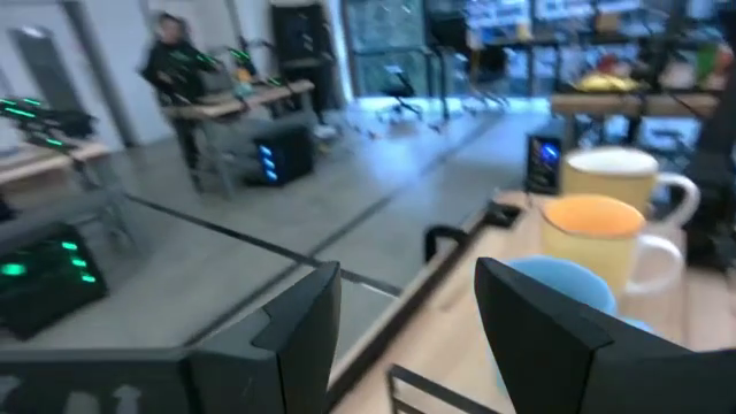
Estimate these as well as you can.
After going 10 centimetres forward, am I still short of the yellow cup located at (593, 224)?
yes

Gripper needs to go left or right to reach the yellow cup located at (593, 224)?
right

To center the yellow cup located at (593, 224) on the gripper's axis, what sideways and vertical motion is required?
right 21.4 centimetres; down 8.6 centimetres

